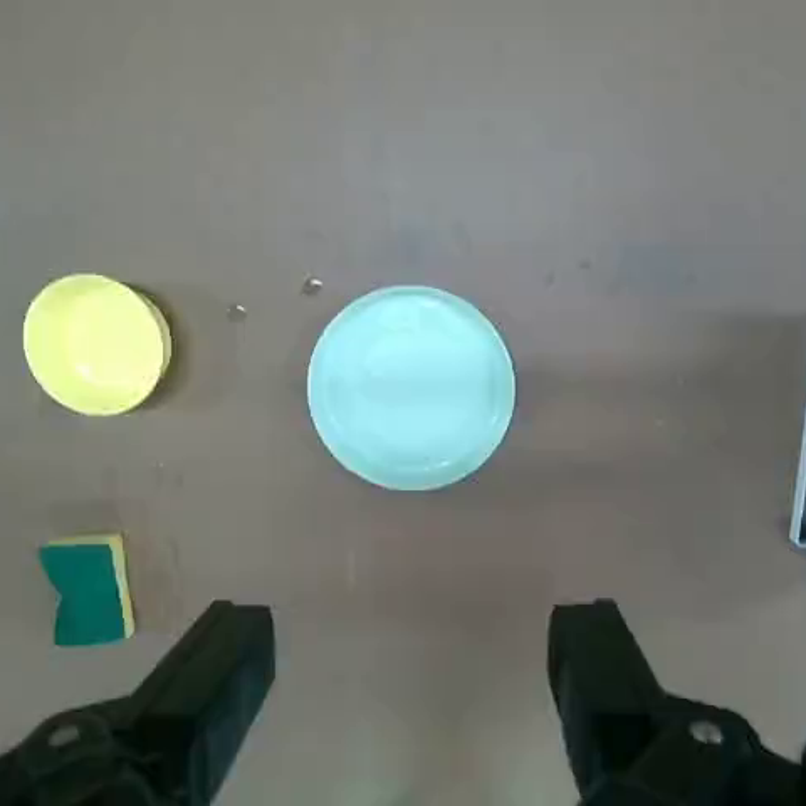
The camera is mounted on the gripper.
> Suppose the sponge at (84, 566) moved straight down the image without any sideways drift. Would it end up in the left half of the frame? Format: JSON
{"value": "yes"}
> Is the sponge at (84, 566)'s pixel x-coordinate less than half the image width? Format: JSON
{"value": "yes"}
